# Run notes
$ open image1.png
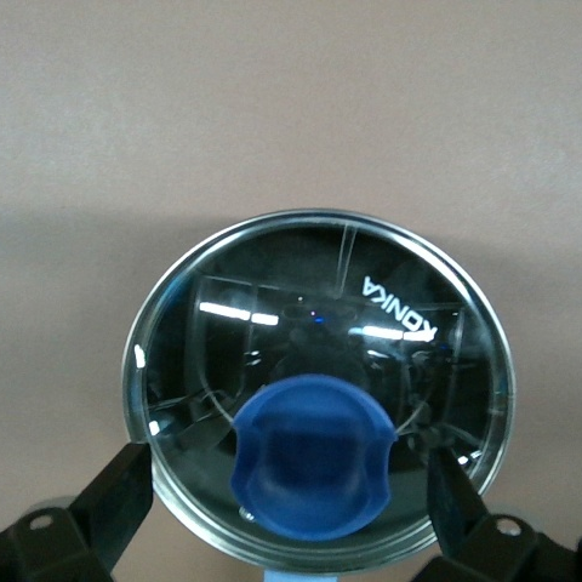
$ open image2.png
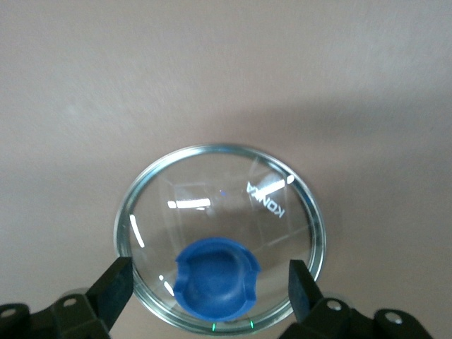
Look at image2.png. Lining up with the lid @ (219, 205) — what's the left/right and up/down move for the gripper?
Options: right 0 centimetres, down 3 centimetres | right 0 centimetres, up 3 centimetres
right 0 centimetres, up 3 centimetres
